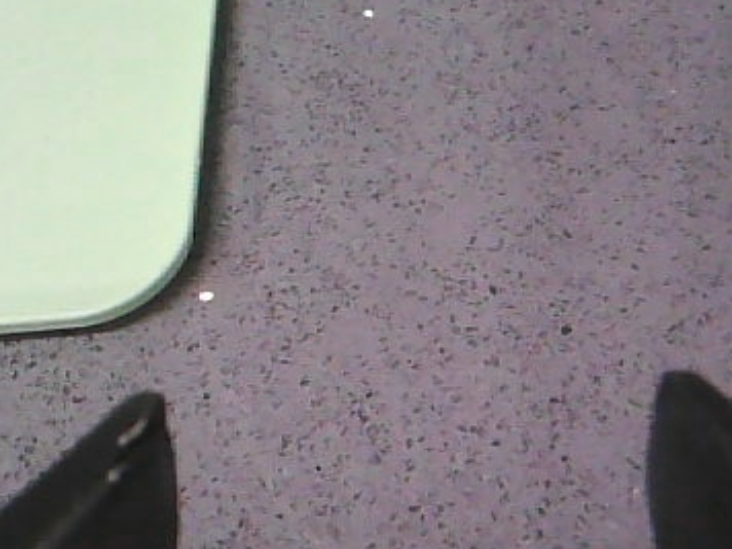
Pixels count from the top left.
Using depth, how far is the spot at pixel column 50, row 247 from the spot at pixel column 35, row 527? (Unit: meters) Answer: 0.281 m
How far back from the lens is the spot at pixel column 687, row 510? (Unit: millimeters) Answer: 103 mm
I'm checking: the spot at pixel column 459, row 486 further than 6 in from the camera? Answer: Yes
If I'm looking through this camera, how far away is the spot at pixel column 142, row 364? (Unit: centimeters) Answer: 32.7 cm
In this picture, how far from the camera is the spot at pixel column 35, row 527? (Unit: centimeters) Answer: 8.7 cm
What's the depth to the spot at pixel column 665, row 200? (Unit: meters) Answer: 0.341 m
